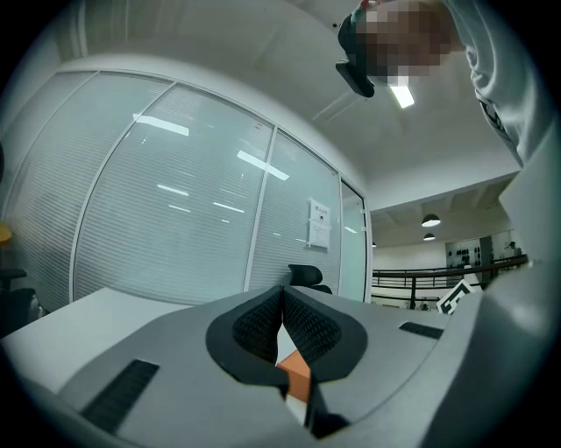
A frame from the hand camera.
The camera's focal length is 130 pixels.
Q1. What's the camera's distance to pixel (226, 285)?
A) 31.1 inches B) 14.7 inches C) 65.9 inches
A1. A)

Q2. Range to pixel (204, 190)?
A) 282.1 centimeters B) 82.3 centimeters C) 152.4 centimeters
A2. B)

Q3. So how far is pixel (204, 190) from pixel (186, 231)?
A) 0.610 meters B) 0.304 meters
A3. B)

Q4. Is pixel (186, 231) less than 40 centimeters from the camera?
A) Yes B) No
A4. B)

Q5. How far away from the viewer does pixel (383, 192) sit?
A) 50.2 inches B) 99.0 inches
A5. B)

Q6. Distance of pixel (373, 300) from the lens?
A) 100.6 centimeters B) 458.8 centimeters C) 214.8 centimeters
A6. C)

